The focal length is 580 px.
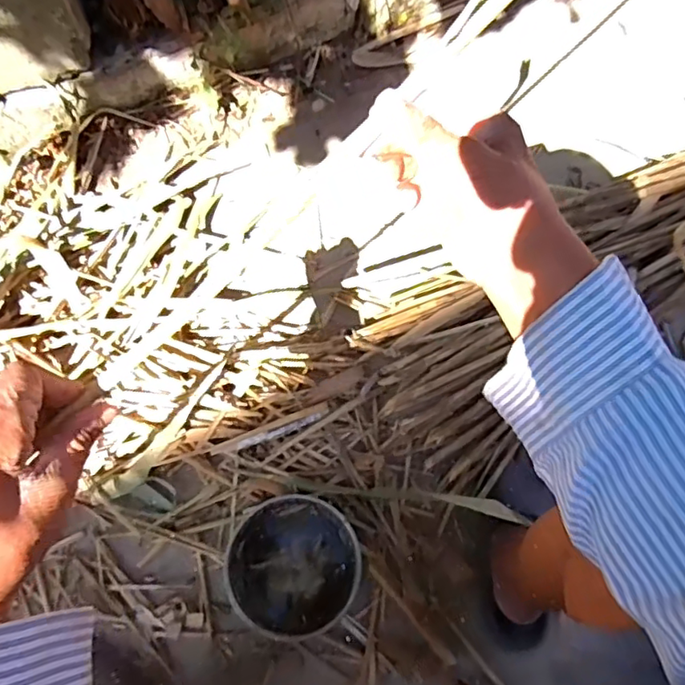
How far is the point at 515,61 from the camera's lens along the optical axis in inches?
42.43

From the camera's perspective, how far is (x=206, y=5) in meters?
0.904

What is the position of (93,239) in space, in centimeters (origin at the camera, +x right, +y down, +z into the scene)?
(-37.3, -15.4, 86.9)

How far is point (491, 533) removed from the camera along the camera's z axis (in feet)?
2.525

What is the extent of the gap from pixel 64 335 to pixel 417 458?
51.4 cm

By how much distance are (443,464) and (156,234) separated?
0.548m

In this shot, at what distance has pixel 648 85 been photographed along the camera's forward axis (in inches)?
43.01

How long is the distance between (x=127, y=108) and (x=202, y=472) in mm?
628

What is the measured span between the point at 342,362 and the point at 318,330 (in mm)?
73

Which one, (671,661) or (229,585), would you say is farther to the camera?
(229,585)

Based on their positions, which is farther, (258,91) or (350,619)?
(258,91)

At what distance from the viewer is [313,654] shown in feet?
2.402

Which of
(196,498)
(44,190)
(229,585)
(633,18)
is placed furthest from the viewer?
(633,18)

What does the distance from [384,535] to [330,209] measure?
51.8cm

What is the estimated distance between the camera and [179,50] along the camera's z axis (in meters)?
0.926

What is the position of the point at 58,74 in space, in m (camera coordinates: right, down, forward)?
(-0.433, -0.409, 0.887)

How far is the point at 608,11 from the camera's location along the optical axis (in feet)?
3.718

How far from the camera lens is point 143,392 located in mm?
799

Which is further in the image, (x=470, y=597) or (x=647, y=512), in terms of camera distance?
(x=470, y=597)

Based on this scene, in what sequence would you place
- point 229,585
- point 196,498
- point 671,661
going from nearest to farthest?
point 671,661
point 229,585
point 196,498

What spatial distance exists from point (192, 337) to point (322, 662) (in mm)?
470

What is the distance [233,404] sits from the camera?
80.6cm

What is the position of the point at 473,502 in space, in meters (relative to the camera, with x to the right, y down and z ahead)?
(0.168, 0.205, 0.744)
